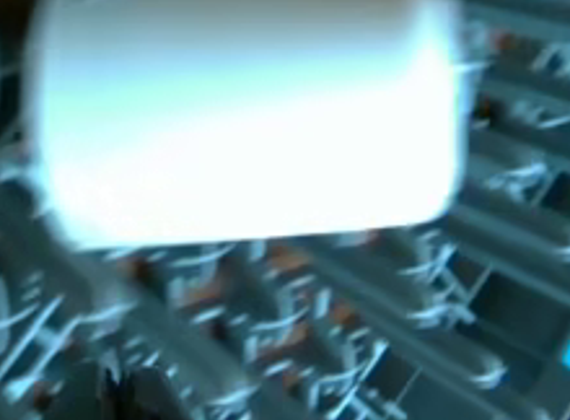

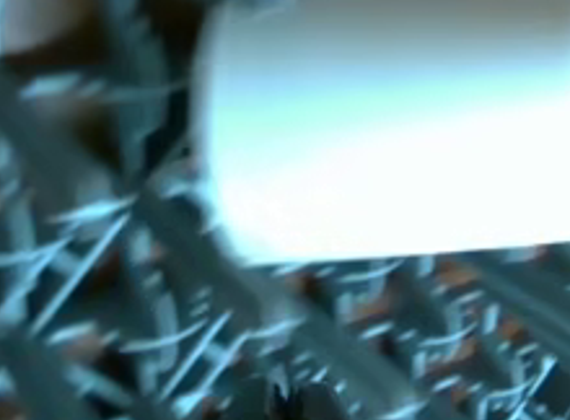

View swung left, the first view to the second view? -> yes
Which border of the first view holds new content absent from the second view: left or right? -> right
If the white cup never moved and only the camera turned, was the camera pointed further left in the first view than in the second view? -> no
